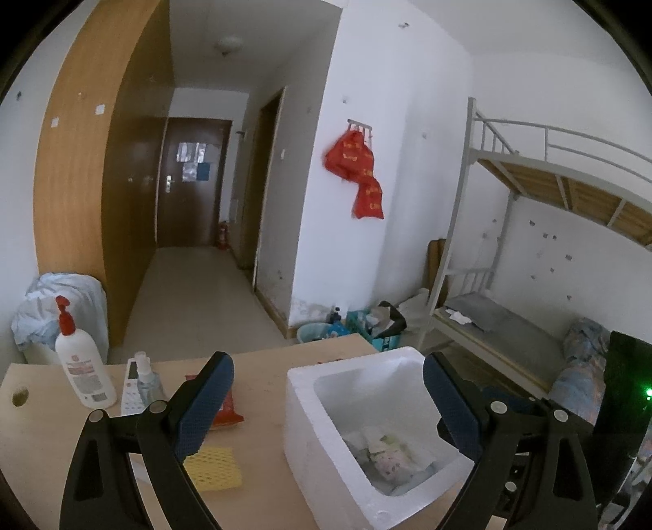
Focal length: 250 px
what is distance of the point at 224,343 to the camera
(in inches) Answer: 63 inches
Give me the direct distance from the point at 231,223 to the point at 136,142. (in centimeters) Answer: 196 centimeters
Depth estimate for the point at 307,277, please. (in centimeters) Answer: 169 centimeters
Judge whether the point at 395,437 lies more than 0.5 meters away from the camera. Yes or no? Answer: no
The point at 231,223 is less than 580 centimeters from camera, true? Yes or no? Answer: yes
